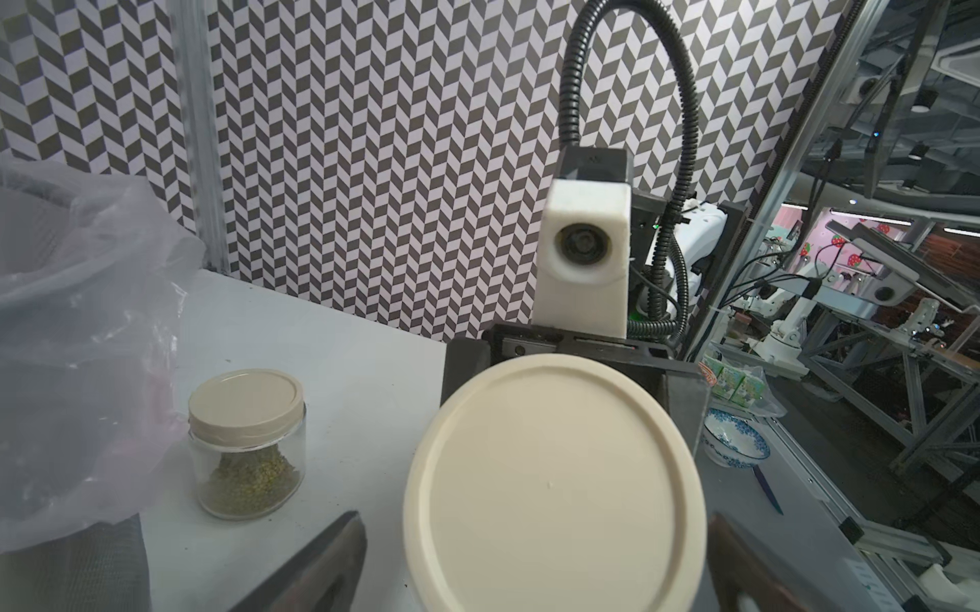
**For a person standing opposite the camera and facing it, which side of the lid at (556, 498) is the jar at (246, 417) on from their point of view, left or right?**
right

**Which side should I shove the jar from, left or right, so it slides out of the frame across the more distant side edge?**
left

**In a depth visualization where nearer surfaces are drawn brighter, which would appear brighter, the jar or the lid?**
the lid

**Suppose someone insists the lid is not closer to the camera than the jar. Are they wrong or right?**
wrong

